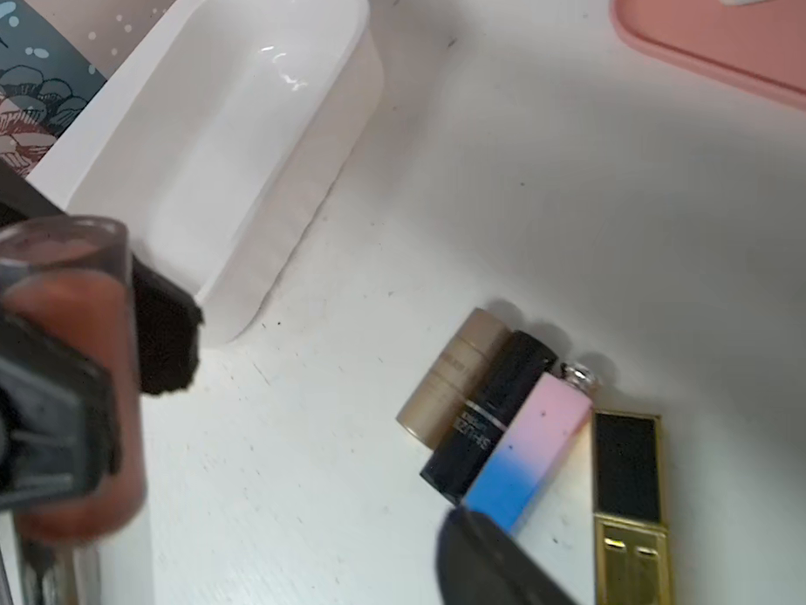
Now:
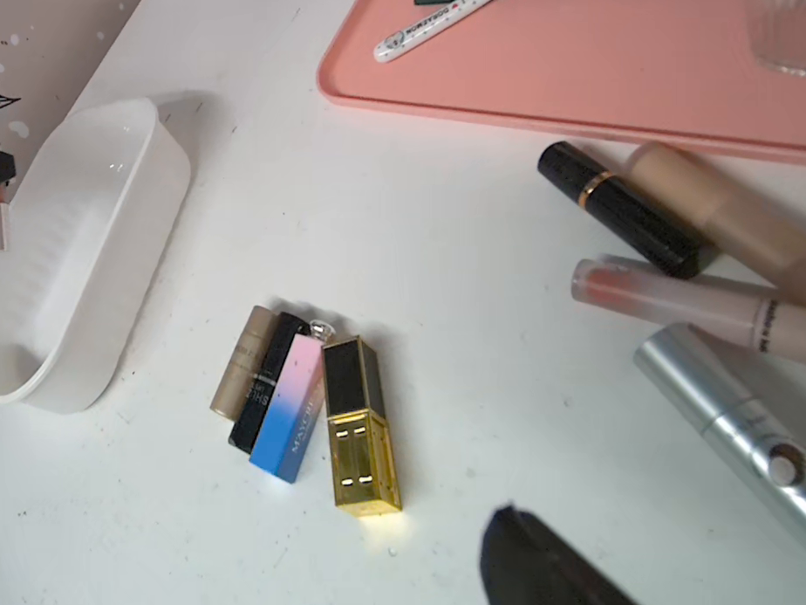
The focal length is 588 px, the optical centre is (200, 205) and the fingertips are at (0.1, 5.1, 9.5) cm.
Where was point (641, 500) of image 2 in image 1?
out of view
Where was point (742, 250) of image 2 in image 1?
out of view
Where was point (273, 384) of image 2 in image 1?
[499, 427]
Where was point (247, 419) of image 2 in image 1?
[452, 456]
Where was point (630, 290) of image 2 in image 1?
out of view
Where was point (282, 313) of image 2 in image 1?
[518, 332]
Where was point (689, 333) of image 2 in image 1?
out of view
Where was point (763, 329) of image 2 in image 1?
out of view
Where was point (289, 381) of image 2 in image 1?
[528, 434]
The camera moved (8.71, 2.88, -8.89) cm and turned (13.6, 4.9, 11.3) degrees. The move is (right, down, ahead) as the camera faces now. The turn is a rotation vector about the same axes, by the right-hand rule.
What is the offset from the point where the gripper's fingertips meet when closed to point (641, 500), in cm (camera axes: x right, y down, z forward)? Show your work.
Same point in image 1: out of view, so can't triangulate
Depth by eye ≈ 22.3 cm
Right of the camera ≈ 16.7 cm
Down from the camera ≈ 10.5 cm
From the fingertips = (right, down, depth) - fingertips = (16.7, 10.5, 22.3) - (0.1, 5.1, 9.5) = (16.6, 5.4, 12.8) cm
If I closed now, would that point be between the fingertips? no
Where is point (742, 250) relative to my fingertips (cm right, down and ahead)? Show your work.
Same point in image 1: out of view, so can't triangulate
Depth by eye ≈ 22.9 cm
Right of the camera ≈ 21.2 cm
Down from the camera ≈ 1.6 cm
From the fingertips = (right, down, depth) - fingertips = (21.2, 1.6, 22.9) - (0.1, 5.1, 9.5) = (21.1, -3.5, 13.4) cm
If I closed now, would that point be between the fingertips? no
